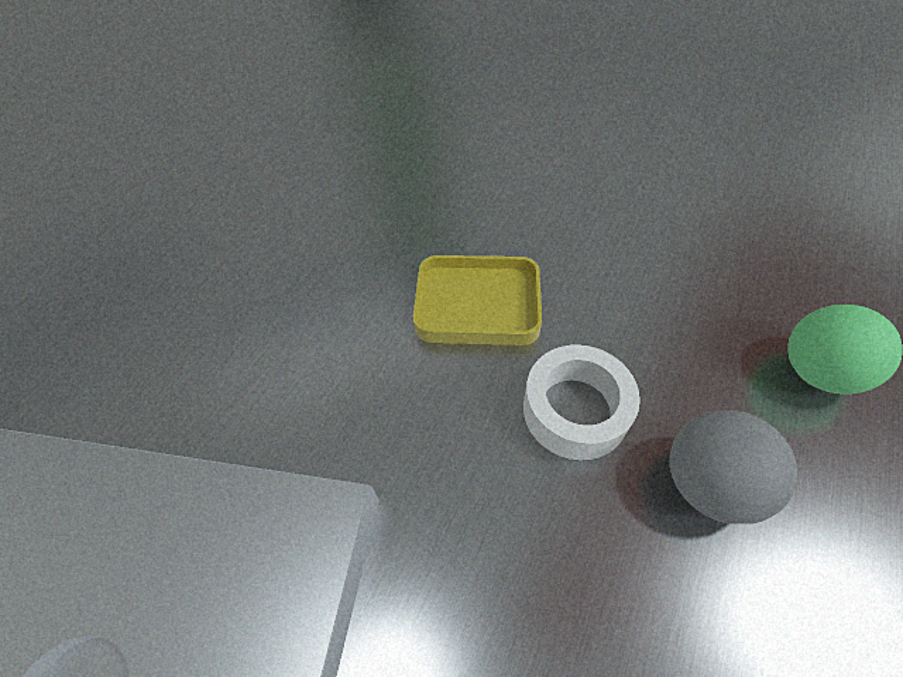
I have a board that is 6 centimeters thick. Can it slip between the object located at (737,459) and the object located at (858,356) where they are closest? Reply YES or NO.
NO
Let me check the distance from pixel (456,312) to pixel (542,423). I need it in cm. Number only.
8
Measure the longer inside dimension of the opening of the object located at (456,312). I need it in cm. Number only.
6
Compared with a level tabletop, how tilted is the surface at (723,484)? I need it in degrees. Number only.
51
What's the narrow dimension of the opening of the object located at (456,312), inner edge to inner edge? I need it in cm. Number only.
5
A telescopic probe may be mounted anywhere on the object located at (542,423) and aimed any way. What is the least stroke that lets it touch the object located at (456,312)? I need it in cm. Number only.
2
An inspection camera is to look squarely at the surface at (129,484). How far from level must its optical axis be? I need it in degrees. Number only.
90
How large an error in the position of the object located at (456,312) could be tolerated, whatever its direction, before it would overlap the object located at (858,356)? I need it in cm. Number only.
11
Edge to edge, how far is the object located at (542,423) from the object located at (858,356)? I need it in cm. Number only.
7
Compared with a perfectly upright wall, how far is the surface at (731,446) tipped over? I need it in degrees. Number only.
68
